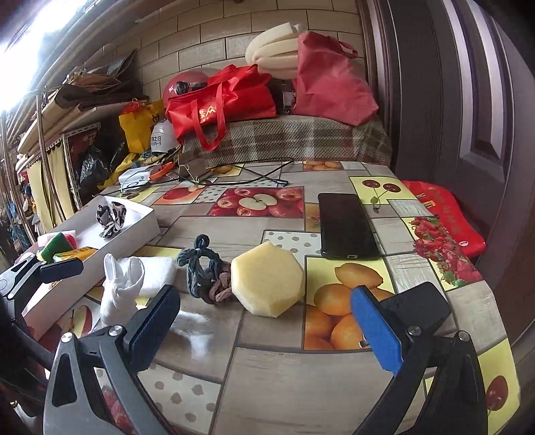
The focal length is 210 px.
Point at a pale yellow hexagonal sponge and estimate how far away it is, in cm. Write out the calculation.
Location: (266, 275)
Endpoints: (246, 252), (288, 308)
Apparent size = sqrt((288 - 246)**2 + (308 - 252)**2) = 70 px
Actual size ~ 6.0 cm
Depth = focal length * actual size / apparent size = 210 * 6.0 / 70 = 18.0 cm
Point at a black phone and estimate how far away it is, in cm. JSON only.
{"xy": [346, 231], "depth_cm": 26.1}
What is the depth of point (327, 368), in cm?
12.4
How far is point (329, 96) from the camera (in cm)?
49.7
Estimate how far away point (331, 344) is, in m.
0.14
